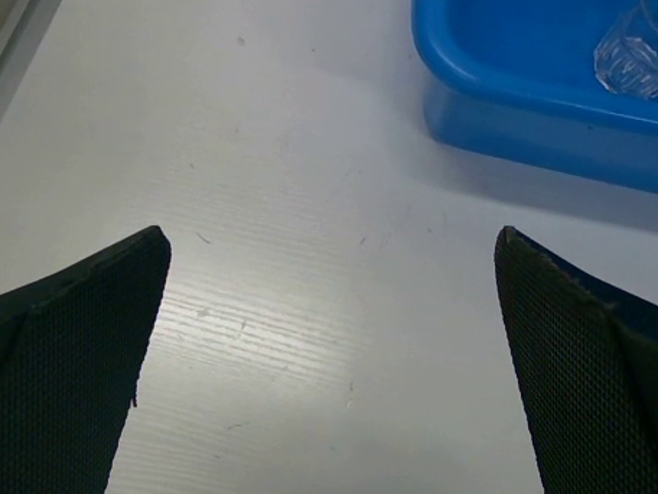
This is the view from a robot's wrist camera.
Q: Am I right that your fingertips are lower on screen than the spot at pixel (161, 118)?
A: Yes.
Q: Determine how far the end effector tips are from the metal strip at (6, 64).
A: The metal strip at (6, 64) is 417 mm away.
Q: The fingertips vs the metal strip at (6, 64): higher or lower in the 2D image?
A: In the 2D image, the fingertips appear lower than the metal strip at (6, 64).
